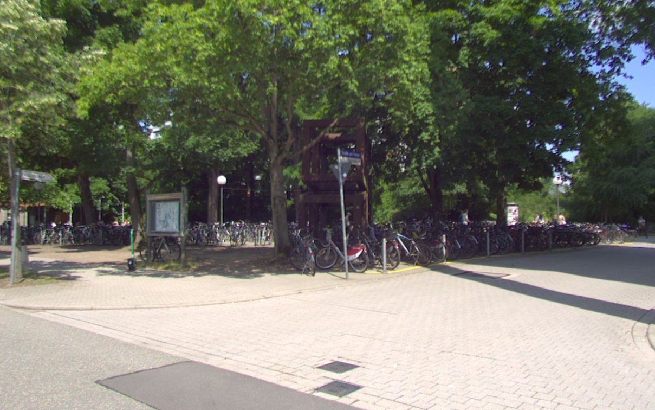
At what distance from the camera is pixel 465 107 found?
48.4 feet

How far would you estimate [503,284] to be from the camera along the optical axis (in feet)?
39.2

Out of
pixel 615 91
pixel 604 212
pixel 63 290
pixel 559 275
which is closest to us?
pixel 63 290

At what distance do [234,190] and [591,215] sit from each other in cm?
3356

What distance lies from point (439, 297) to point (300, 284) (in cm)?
348

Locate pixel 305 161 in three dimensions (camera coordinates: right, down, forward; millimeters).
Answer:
(-799, -1486, 19272)

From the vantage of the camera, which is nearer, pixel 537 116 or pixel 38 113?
pixel 38 113

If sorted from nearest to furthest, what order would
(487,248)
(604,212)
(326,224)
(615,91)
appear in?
1. (487,248)
2. (326,224)
3. (615,91)
4. (604,212)

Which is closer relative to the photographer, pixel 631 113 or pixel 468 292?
pixel 468 292

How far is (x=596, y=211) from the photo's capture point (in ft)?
176

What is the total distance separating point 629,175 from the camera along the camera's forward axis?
4681cm

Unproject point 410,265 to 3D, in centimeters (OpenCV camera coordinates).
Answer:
(246, 174, 1611)

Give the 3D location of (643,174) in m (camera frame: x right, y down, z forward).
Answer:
(27.82, -2.55, 48.43)

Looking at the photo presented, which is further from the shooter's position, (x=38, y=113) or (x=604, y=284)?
(x=604, y=284)

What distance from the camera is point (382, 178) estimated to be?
87.4 ft

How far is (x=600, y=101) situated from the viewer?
2130cm

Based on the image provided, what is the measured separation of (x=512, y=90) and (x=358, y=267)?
9264 mm

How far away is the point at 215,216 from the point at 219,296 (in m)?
30.1

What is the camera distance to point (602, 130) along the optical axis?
74.7 feet

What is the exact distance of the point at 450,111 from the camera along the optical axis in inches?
565

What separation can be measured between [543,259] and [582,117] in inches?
224

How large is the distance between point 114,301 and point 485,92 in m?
15.0

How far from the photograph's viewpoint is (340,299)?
9982mm
